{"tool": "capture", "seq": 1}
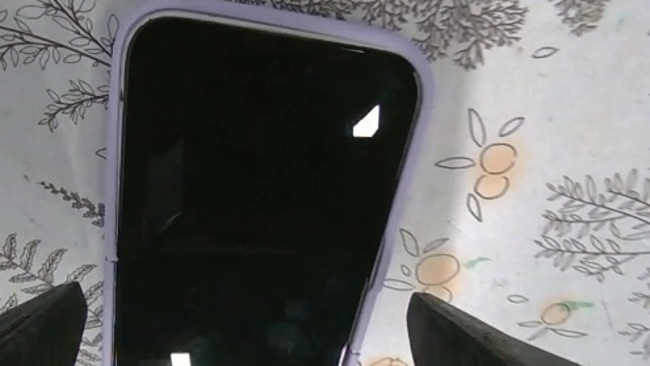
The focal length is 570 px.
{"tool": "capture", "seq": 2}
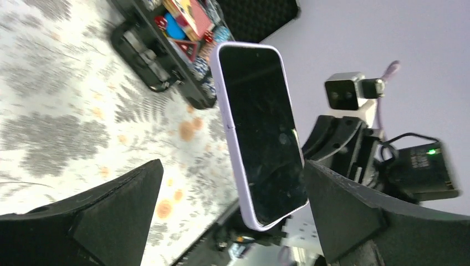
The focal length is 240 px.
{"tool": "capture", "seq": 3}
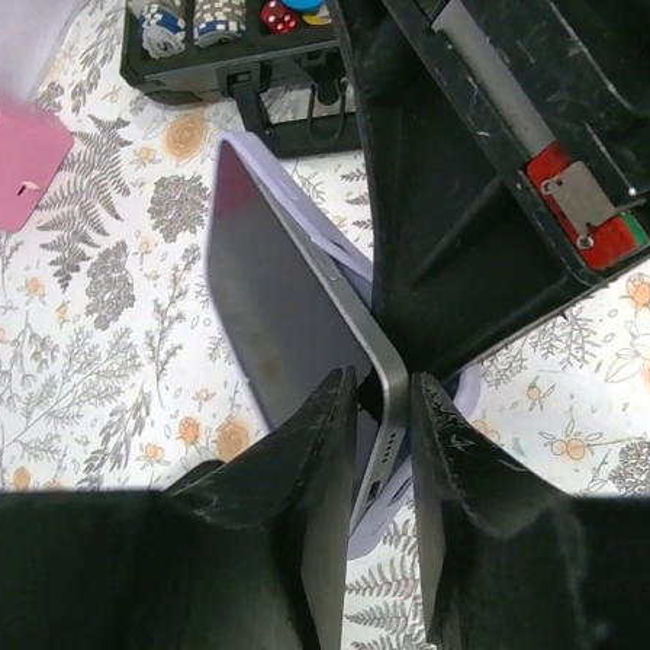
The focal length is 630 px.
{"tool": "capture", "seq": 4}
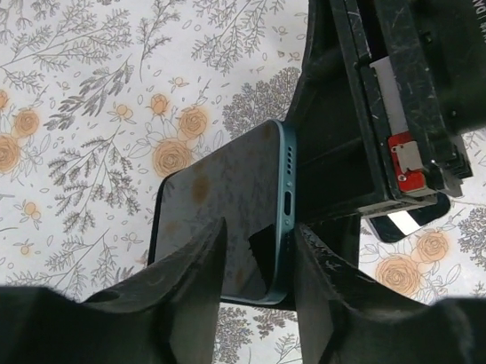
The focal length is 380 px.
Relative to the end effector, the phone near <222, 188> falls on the left.
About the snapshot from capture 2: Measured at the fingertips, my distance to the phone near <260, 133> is 0.06 m.
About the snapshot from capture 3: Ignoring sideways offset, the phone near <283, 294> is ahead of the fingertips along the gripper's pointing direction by 0.04 m.
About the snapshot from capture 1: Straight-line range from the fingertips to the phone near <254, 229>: 0.02 m.
